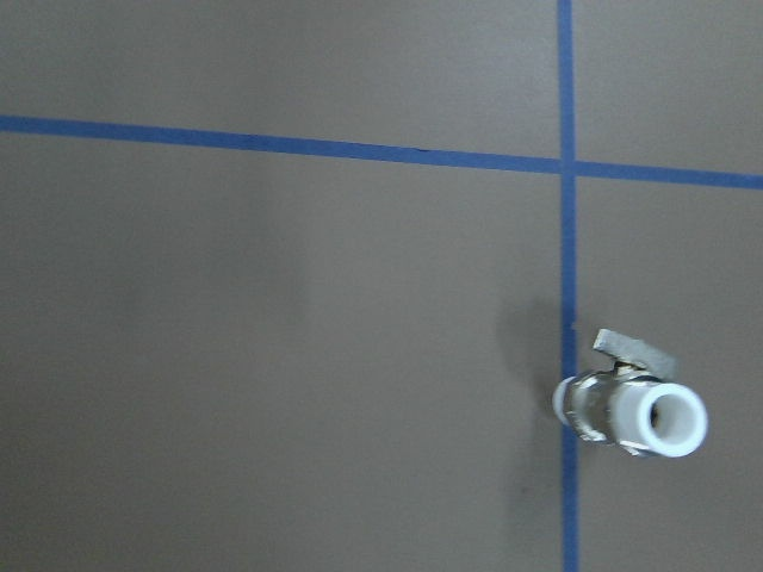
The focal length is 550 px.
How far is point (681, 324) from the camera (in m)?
0.35
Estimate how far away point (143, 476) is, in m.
0.32
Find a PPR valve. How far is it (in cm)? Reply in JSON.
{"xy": [632, 408], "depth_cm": 25.8}
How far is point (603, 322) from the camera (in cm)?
35.0
